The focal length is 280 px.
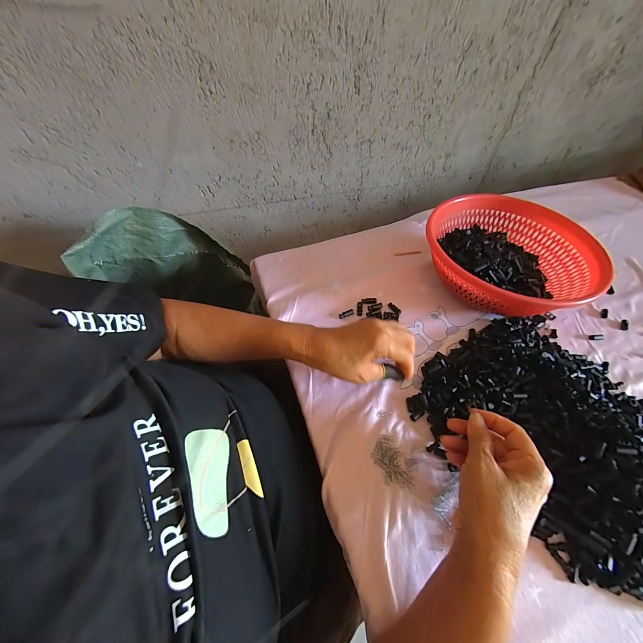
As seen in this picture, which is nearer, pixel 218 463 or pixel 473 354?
pixel 218 463

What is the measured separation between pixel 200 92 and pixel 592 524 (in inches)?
32.90

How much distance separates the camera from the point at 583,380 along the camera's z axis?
0.35m

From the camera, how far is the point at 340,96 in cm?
59.2

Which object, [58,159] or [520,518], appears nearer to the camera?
[520,518]

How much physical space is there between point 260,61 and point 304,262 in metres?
0.37

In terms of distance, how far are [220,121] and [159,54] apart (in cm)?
12.5

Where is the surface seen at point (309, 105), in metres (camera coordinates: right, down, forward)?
(-0.026, -0.460, 0.589)

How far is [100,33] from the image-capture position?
1.426 ft

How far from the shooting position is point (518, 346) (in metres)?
0.38

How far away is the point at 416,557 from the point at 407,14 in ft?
2.79

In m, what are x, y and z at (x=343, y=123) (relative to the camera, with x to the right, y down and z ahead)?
(0.050, -0.453, 0.635)

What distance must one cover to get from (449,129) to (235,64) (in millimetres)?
539

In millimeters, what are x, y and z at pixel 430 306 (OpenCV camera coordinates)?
(184, -25, 467)

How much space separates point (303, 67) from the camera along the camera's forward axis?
21.25 inches

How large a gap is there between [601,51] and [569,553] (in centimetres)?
107.3

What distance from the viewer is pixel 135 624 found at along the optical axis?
14.8 centimetres

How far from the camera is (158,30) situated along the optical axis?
0.45 metres

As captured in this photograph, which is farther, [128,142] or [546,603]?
[128,142]

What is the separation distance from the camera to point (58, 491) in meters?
0.14

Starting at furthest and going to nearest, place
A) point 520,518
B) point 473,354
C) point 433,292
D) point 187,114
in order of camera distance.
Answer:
point 187,114
point 433,292
point 473,354
point 520,518

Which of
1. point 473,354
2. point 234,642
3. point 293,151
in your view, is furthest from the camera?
point 293,151

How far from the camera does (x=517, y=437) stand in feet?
0.88
